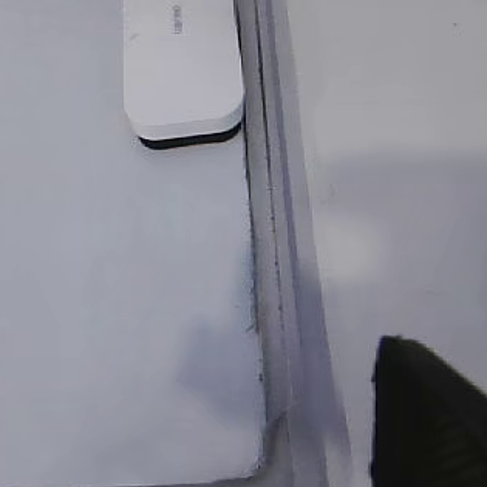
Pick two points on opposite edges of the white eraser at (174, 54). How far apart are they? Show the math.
Physical size ≈ 6.0 cm
Edge pixels: (124, 59), (238, 48)
Size in pixels = √((238 - 124)² + (59 - 48)²) = 115 px
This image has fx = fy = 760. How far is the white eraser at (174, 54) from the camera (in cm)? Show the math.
Depth = focal length × physical size / size in pixels = 760 × 6.0 / 115 = 39.7 cm
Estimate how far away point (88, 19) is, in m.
0.470
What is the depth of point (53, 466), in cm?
30.8
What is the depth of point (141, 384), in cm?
32.3
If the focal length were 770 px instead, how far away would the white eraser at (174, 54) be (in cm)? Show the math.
Depth = focal length × physical size / size in pixels = 770 × 6.0 / 115 = 40.2 cm
